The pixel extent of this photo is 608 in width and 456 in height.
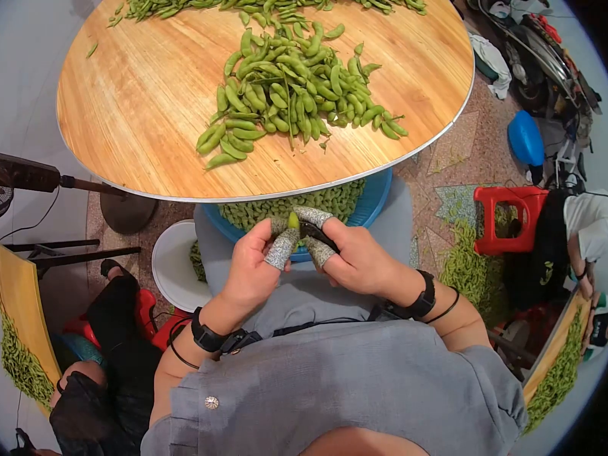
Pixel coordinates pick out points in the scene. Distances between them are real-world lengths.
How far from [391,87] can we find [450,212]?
1.056m

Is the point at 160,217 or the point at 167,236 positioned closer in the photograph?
the point at 167,236

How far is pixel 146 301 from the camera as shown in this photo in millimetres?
948

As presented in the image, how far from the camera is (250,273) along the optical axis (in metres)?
0.242

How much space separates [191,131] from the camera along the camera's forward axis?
0.288m

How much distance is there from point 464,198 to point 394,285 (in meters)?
1.226

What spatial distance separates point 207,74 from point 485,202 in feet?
4.625

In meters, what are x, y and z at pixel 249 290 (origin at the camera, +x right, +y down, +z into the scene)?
(-0.058, 0.069, 0.244)

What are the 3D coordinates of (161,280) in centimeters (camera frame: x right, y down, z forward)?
(-48.5, 18.8, 68.3)

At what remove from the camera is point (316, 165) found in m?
0.302

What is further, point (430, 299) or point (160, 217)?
point (160, 217)

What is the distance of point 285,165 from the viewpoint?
0.979 ft

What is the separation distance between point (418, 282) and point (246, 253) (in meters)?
0.207

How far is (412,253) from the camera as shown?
1.112 m

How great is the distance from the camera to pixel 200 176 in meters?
0.289

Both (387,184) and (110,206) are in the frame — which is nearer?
(387,184)

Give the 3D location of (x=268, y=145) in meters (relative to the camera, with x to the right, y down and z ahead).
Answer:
(-0.046, -0.111, 0.295)

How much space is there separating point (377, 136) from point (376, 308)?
0.246 meters

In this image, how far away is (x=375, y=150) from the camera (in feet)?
1.005

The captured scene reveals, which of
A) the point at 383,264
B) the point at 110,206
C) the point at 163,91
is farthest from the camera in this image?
the point at 110,206

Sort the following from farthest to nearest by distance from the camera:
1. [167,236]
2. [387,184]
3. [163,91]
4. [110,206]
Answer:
[110,206] → [167,236] → [387,184] → [163,91]

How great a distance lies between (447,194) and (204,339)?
1.285 meters

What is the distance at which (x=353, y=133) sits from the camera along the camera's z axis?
0.994ft
